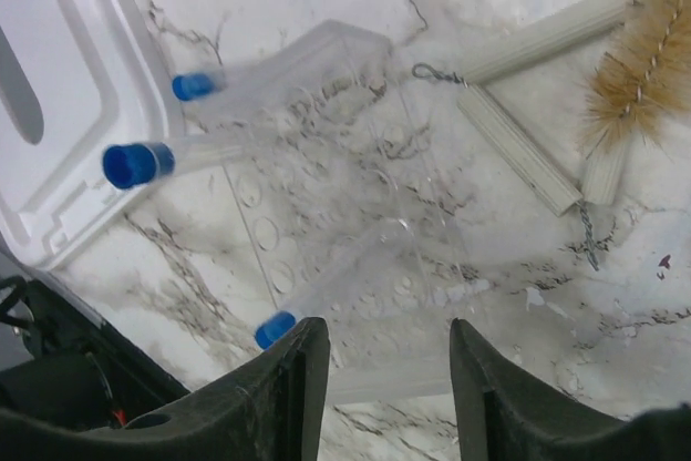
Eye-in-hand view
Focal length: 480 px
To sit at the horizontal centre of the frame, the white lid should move right.
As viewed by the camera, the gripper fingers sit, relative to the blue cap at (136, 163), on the right.
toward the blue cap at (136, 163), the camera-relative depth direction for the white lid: closer
